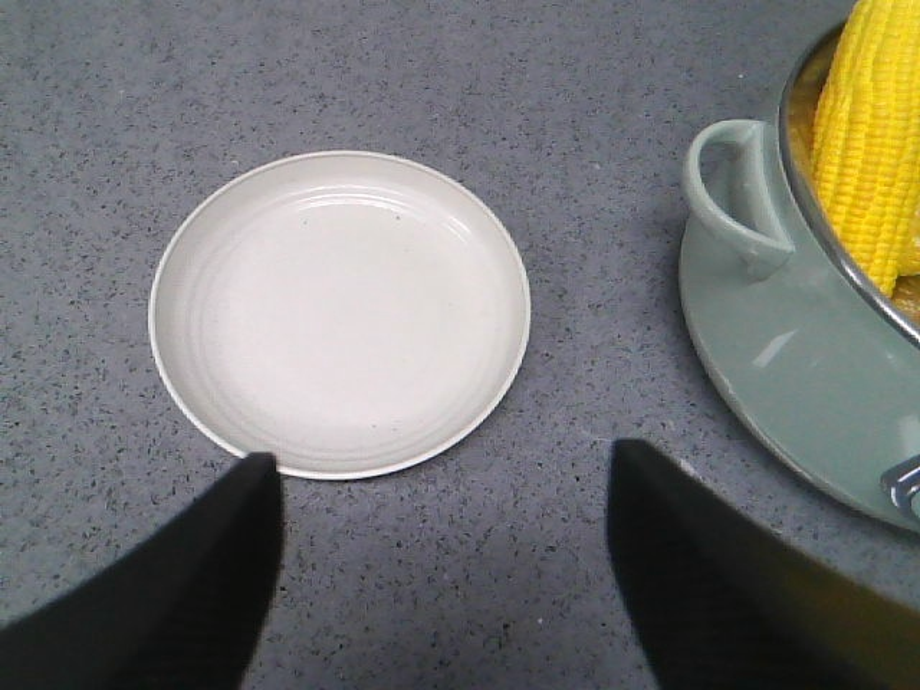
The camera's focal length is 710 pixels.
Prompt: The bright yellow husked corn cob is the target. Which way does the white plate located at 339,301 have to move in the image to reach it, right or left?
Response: right

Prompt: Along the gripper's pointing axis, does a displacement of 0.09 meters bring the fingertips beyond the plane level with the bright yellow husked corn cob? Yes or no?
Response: no

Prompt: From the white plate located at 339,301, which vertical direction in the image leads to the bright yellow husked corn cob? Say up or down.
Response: up

